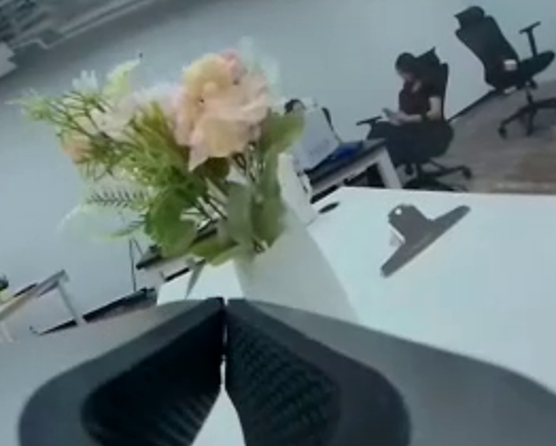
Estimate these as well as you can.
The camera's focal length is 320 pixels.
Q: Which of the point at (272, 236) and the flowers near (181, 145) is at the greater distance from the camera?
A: point at (272, 236)
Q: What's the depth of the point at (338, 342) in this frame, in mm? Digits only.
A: 96
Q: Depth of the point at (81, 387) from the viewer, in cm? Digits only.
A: 8.1
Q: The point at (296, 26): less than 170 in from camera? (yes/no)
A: yes
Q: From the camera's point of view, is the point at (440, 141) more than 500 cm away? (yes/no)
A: no
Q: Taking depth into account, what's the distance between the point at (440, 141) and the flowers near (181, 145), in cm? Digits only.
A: 251.9
